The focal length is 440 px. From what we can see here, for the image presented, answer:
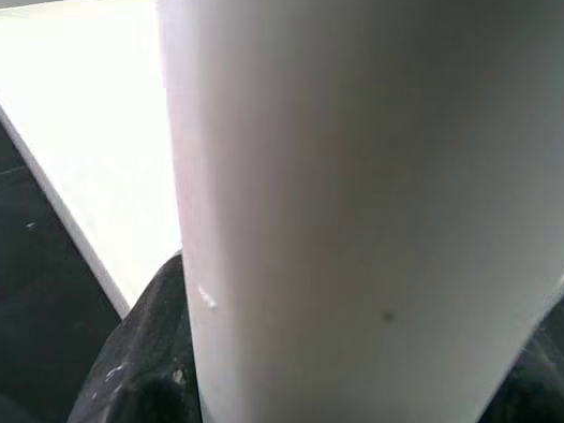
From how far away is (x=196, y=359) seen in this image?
0.06 metres

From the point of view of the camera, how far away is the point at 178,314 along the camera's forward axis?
0.210ft

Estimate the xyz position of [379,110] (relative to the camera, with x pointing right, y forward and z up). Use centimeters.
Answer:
(1.0, 4.4, 1.0)

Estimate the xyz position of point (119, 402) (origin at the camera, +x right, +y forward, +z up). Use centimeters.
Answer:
(-2.1, 5.5, -2.4)

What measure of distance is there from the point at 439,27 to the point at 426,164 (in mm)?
14

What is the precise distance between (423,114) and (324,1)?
1.5 centimetres

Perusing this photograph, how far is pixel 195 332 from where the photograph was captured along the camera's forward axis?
0.06 metres

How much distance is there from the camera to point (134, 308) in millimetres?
66

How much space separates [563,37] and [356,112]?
0.070ft

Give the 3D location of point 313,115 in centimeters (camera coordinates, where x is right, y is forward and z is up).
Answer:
(0.3, 4.5, 1.0)

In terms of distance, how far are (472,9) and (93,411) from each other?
6.3cm

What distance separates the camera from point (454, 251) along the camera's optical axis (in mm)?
53

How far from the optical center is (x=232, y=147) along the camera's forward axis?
5.1 cm

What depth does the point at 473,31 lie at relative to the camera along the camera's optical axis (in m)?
0.04

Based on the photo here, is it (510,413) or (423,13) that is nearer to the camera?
(423,13)

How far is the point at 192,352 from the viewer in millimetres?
61

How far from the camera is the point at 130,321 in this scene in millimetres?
64
